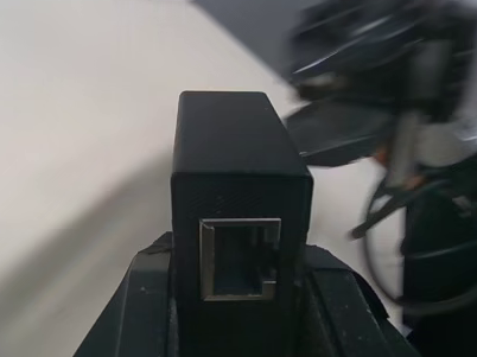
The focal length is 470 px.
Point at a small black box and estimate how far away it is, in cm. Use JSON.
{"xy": [240, 180], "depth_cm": 7.0}
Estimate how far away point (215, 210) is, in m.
0.071
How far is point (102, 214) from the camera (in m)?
0.223
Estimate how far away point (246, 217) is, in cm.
7.0
